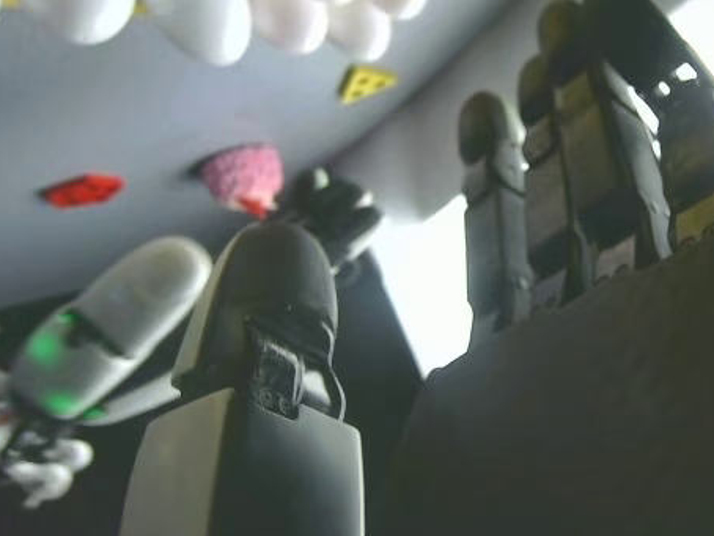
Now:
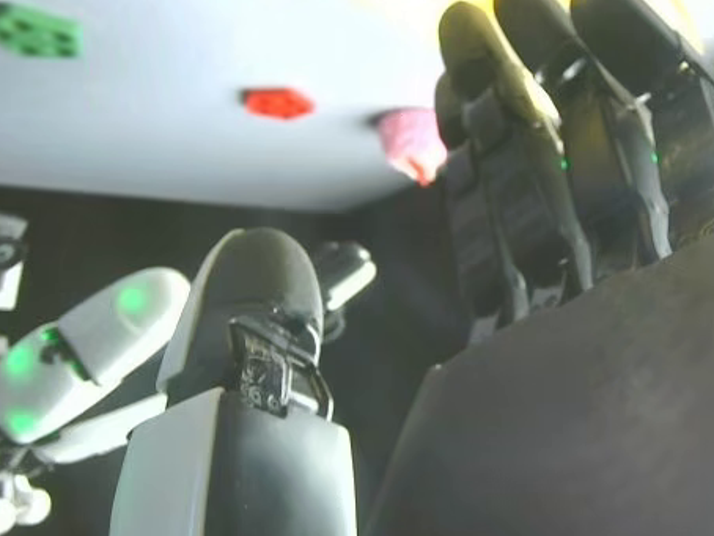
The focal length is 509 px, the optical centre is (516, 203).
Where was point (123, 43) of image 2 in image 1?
out of view
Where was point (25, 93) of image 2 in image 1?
out of view
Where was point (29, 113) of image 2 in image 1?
out of view
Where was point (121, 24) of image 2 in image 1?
out of view
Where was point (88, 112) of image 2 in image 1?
out of view
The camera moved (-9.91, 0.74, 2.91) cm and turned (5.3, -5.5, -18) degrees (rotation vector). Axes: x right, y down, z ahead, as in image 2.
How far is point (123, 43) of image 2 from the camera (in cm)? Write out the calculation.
Same point in image 1: out of view, so can't triangulate
Estimated depth ≈ 30.1 cm
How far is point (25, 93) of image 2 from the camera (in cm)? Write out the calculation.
Same point in image 1: out of view, so can't triangulate
Estimated depth ≈ 34.3 cm
